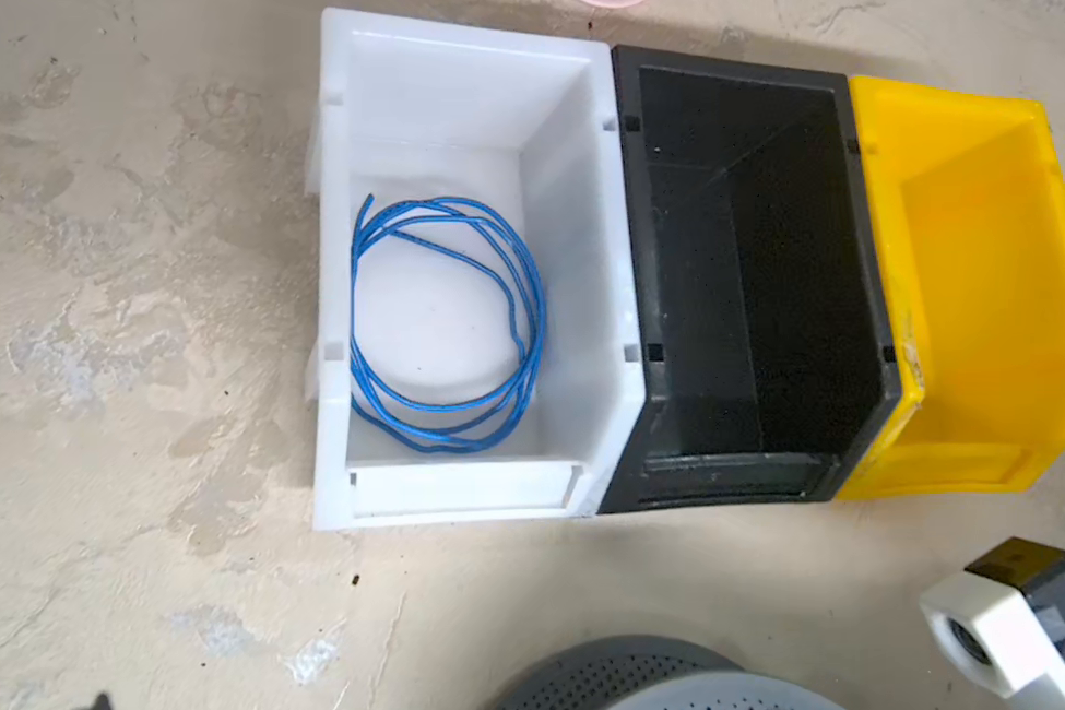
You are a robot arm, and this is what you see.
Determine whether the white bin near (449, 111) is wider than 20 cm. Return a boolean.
False

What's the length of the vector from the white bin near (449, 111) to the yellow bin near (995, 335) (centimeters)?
29.6 cm.

